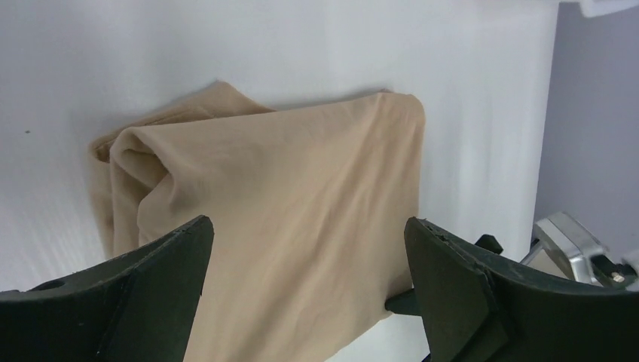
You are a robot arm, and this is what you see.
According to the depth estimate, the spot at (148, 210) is 17.2 centimetres from the camera.
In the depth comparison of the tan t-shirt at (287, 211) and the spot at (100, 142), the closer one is the spot at (100, 142).
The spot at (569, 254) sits 22.8 centimetres from the camera.
